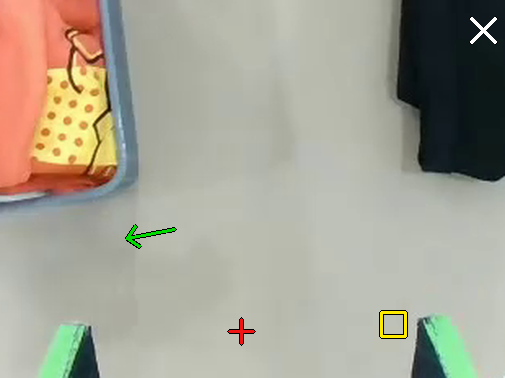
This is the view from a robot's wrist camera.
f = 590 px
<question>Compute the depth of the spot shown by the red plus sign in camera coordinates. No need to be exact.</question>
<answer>It's 514 mm away.</answer>
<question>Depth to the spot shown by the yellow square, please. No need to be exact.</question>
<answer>519 mm from the camera.</answer>
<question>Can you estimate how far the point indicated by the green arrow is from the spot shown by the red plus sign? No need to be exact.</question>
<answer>About 130 mm apart.</answer>
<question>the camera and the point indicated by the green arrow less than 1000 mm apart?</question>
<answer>Yes.</answer>
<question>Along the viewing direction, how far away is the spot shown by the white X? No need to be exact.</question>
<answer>Depth: 485 mm.</answer>
